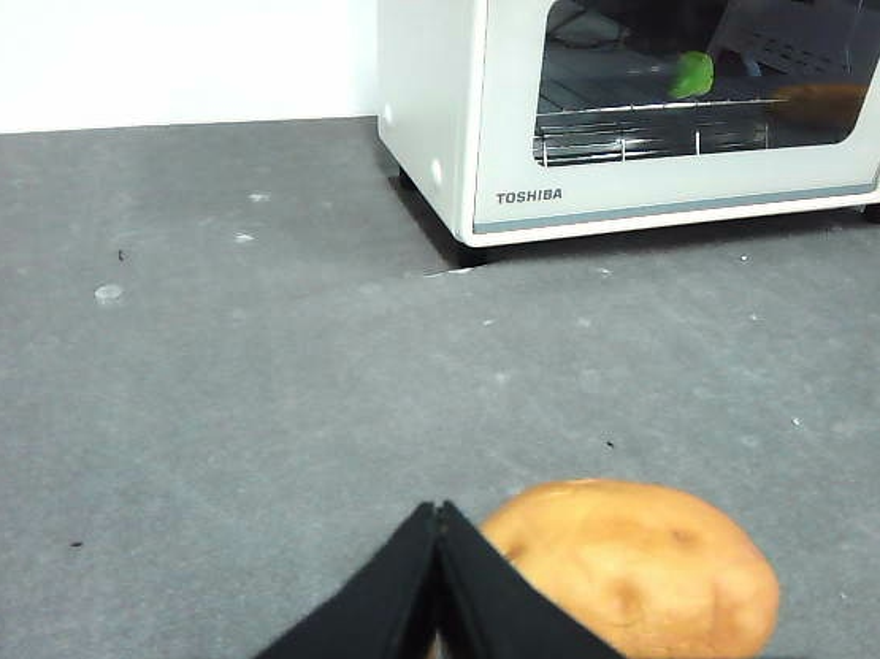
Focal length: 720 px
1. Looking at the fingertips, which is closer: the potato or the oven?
the potato
